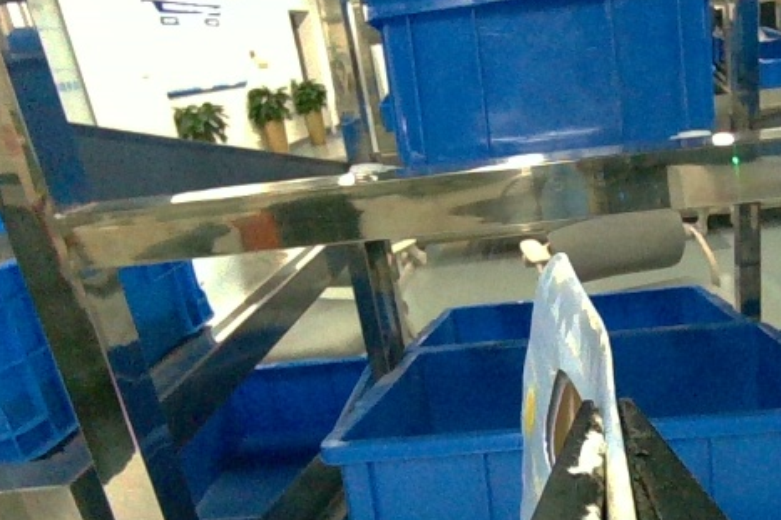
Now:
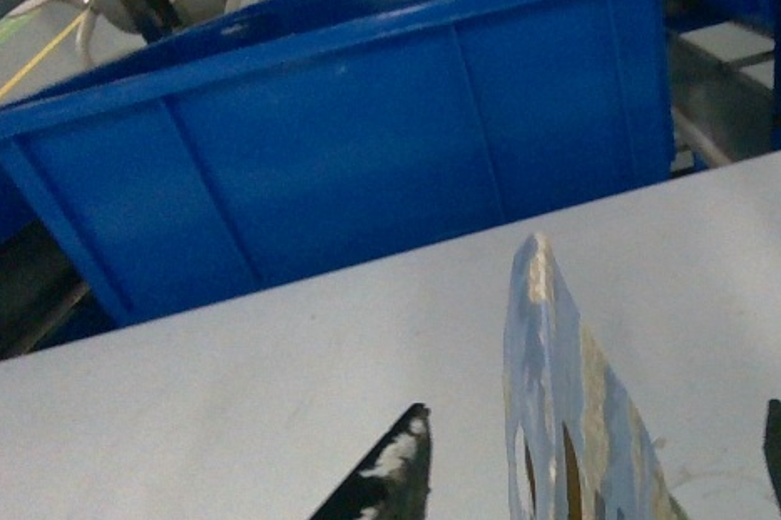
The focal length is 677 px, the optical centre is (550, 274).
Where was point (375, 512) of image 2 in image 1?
on the gripper
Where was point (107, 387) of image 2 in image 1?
out of view
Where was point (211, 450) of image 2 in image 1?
out of view
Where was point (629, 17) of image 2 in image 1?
out of view
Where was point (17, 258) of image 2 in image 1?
[272, 518]
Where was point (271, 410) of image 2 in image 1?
out of view
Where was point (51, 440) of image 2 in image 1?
out of view
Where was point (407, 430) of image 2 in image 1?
on the gripper
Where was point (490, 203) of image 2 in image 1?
out of view
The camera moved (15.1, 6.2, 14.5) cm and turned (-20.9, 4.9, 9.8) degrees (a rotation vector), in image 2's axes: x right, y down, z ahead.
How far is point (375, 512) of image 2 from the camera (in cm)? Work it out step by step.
Same point in image 1: it moves with the camera, so can't triangulate
Estimated depth ≈ 7.5 cm
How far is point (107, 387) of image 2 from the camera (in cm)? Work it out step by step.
Same point in image 1: out of view, so can't triangulate
Estimated depth ≈ 39.7 cm
